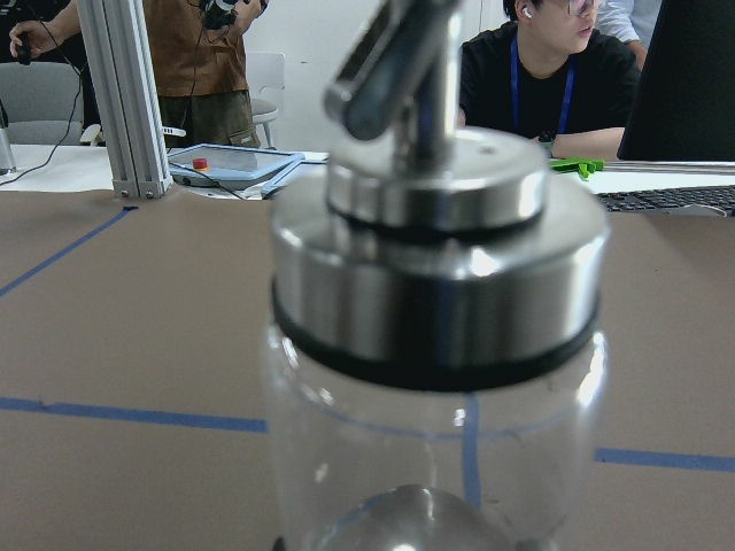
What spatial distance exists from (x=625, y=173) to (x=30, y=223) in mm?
1083

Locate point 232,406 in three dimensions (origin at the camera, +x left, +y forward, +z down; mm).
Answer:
(83, 325, 81)

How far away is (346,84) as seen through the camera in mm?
257

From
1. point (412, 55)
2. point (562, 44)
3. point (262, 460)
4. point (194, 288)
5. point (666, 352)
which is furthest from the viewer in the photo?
point (562, 44)

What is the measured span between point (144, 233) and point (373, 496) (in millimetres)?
441

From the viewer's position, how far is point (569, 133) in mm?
1285

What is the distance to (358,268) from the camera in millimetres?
292

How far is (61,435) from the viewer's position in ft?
0.989

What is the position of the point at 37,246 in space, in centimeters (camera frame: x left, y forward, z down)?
(34.1, 54.5, -2.8)

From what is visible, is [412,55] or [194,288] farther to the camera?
[194,288]

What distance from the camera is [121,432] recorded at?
30.4 centimetres

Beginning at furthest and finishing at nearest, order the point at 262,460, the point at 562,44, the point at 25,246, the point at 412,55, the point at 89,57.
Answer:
the point at 562,44 > the point at 89,57 > the point at 25,246 > the point at 262,460 > the point at 412,55

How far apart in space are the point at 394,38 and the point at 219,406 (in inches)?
9.06

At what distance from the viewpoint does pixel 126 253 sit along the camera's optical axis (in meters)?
0.530

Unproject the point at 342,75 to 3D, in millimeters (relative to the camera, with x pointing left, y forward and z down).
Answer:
(14, 276, -103)

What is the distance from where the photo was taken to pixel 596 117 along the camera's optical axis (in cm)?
125.5

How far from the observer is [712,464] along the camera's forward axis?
0.924 ft

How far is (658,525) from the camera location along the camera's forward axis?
0.248 meters

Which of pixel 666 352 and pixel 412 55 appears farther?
pixel 666 352

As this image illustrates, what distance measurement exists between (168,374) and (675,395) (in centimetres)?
32.7

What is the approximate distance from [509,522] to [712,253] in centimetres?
42.0

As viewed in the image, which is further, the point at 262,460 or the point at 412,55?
the point at 262,460

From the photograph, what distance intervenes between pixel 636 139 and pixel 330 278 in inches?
22.79
